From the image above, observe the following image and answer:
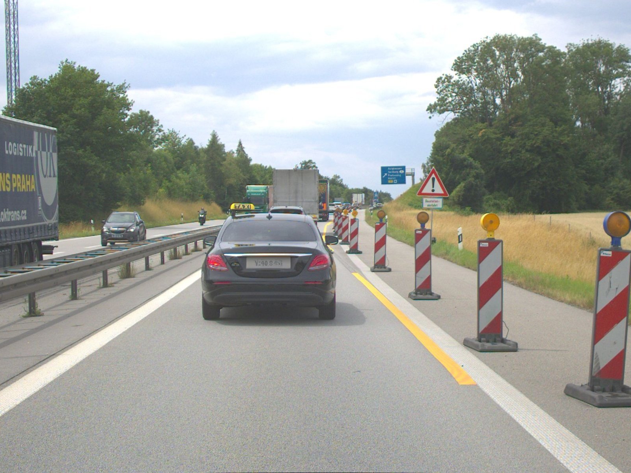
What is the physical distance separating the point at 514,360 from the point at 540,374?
4.22 ft

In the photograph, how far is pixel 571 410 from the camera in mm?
10337

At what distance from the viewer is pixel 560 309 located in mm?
20726

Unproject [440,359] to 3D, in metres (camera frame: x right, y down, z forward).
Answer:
(1.29, 1.26, 13.91)

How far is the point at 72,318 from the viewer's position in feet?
65.5

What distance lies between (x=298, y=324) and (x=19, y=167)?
1685 cm

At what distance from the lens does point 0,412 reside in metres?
10.1

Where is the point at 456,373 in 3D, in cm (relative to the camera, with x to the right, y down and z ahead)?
(131, 127, 1259)

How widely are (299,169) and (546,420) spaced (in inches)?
2572

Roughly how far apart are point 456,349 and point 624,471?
22.4ft

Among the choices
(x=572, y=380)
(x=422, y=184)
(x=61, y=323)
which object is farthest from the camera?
(x=422, y=184)

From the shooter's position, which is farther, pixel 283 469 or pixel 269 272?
pixel 269 272

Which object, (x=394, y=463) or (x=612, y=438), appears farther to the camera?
(x=612, y=438)

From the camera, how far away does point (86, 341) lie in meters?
15.6

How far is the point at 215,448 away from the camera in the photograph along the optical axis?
8.55 meters

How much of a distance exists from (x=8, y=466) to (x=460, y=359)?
6678mm

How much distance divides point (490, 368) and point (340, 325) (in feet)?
16.0

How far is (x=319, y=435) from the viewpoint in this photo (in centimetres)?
913

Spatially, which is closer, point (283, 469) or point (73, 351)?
point (283, 469)

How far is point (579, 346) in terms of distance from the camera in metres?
15.1

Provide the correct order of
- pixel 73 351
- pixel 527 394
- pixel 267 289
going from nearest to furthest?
1. pixel 527 394
2. pixel 73 351
3. pixel 267 289

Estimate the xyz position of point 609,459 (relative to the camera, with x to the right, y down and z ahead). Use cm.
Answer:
(180, 136, 830)

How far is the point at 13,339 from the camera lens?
16933mm
